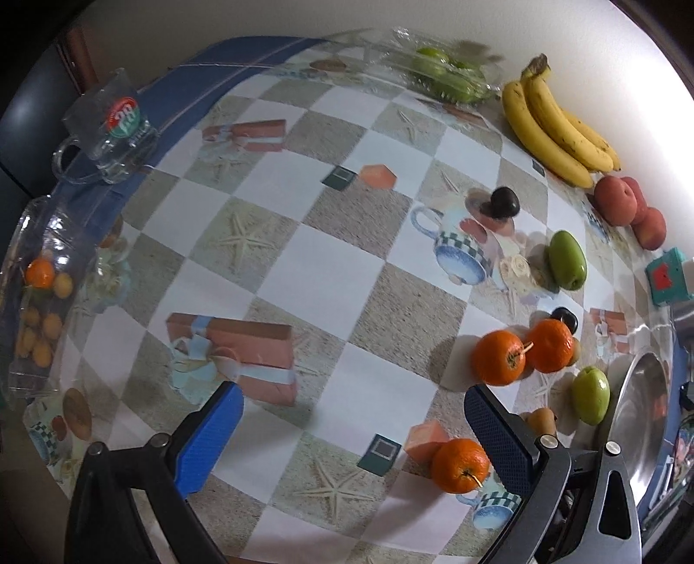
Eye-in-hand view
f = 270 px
[INFO] 3D dist the point at (x=204, y=261) to the point at (x=165, y=116): 255 millimetres
[INFO] real distance the point at (x=446, y=273) to the point at (x=414, y=237): 35 millimetres
[INFO] camera depth of the point at (x=165, y=116): 214 millimetres
[INFO] farther from camera (the point at (x=414, y=237) vs the point at (x=507, y=161)): the point at (x=507, y=161)
[INFO] farther from camera (the point at (x=268, y=498) vs the point at (x=446, y=273)): the point at (x=446, y=273)
[INFO] d(the point at (x=268, y=498), the point at (x=507, y=161)): 373 millimetres
